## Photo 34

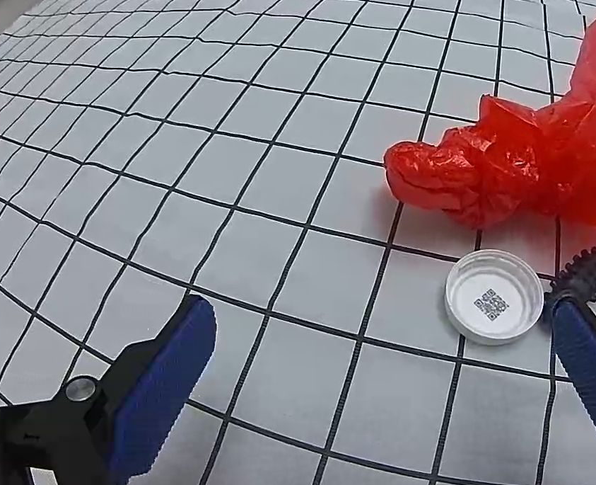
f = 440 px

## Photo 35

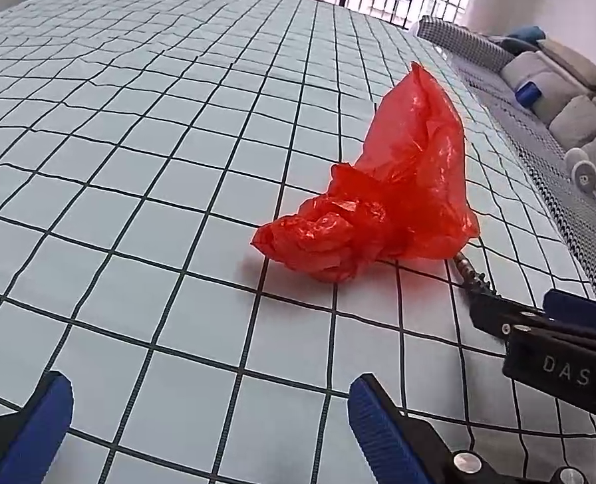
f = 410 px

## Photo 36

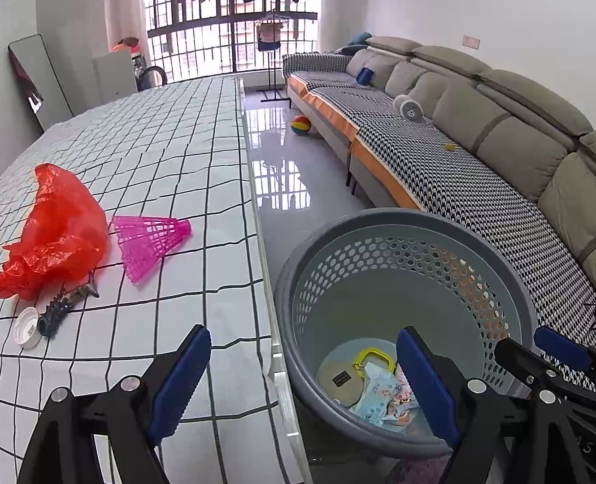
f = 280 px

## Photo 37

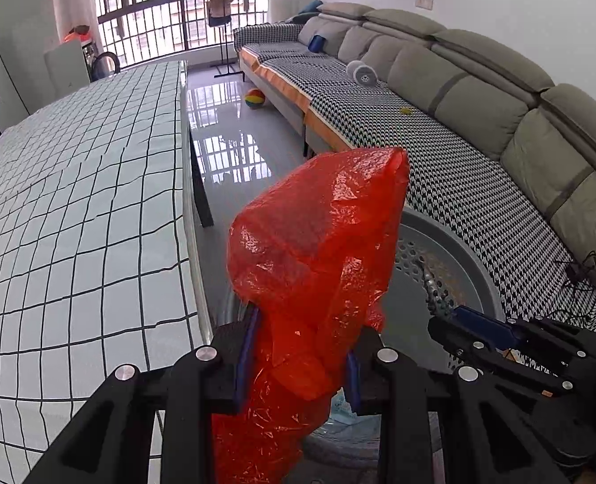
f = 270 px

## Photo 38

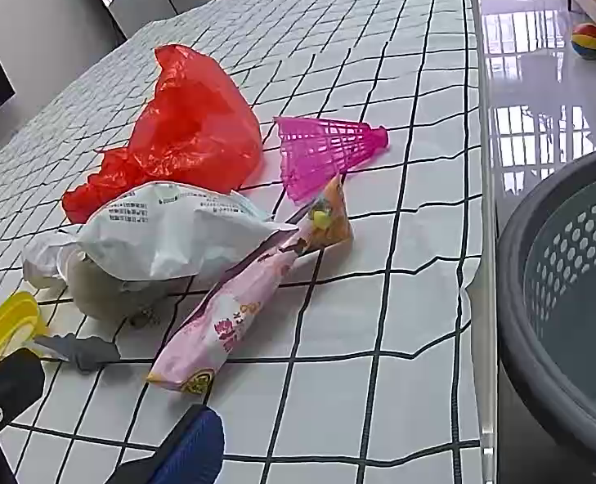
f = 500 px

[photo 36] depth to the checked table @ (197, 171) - 32.3 centimetres
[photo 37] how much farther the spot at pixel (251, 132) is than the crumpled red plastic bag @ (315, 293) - 170.6 centimetres
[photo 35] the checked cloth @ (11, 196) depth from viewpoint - 20.1 centimetres
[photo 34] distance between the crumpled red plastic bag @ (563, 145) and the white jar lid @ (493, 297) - 6.9 centimetres
